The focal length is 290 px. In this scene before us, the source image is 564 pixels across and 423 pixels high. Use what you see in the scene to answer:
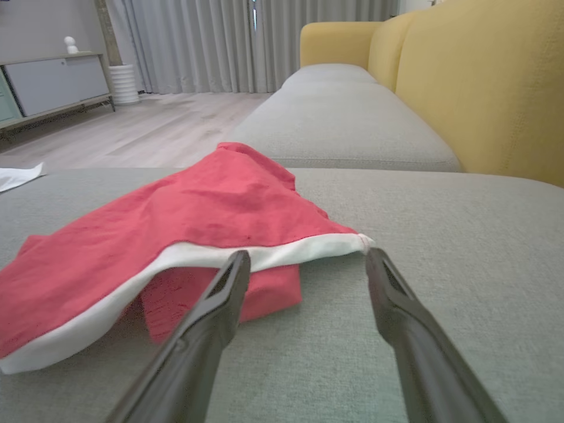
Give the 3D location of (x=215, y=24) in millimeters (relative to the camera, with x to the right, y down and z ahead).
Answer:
(-721, -2048, 3372)

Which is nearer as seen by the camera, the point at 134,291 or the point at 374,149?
the point at 134,291

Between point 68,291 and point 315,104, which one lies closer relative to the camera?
point 68,291

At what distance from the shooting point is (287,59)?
11.196ft

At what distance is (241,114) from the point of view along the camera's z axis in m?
2.585

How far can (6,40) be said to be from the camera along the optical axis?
221.9cm

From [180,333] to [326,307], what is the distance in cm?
14.1

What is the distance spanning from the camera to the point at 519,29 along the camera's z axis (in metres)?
0.478

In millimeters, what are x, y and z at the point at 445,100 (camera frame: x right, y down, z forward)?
(437, -300, 765)

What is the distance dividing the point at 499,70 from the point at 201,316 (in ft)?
2.243

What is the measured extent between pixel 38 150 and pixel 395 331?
2.425 meters

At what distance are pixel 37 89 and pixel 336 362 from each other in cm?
273.0

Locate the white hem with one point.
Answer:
(257,256)

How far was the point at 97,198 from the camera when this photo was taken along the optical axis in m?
0.359

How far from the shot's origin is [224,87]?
3.663 meters

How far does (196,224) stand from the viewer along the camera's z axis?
17.8 cm

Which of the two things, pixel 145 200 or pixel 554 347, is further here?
pixel 145 200

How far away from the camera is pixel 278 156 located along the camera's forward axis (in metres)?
0.616
